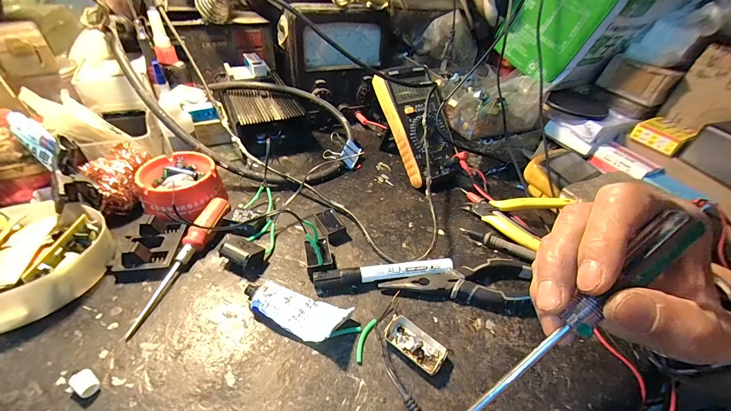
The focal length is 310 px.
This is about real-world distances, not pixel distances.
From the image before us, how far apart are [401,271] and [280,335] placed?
0.123 m

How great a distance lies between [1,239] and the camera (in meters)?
0.262

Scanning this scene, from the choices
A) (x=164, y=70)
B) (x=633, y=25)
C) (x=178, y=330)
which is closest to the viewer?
(x=178, y=330)

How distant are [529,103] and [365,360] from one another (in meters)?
0.401

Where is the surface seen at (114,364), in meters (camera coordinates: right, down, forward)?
(-0.184, 0.116, 0.227)

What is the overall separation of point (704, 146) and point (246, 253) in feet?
1.763

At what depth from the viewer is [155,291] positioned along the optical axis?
27.8cm

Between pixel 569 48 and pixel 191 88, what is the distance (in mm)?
544

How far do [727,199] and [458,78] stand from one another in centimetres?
35.4

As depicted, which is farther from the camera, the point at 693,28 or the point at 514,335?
the point at 693,28

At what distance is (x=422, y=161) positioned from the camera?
0.416 m

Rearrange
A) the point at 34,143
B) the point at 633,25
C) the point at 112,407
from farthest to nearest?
the point at 633,25 → the point at 34,143 → the point at 112,407

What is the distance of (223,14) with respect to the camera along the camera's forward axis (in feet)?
1.565

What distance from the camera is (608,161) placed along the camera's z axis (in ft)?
1.396

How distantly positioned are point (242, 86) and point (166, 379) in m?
0.407

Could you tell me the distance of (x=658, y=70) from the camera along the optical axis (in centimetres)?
40.5

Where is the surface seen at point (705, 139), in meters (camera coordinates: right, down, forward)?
(0.406, -0.079, 0.369)

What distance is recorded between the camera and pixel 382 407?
224 millimetres

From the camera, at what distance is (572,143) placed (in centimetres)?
45.6

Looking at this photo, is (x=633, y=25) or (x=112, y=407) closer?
(x=112, y=407)

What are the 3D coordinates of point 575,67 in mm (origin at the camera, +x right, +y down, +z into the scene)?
(292, -193, 431)

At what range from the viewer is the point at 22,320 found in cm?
23.8
